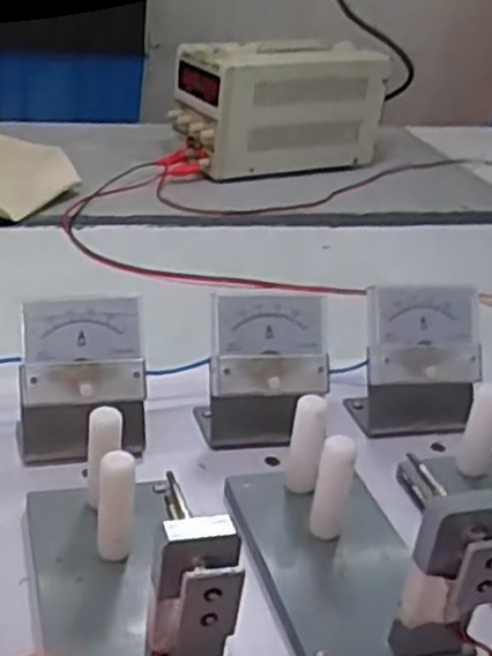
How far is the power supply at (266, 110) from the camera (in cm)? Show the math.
Edge pixels: (168, 113), (383, 106)
Real size ≈ 29.6 cm
Size in the image = √((383 − 168)² + (113 − 106)²) = 215 px
Focal length ≈ 830 px
Depth = focal length × real size ÷ size in the image = 830 × 29.6 ÷ 215 = 114.3 cm
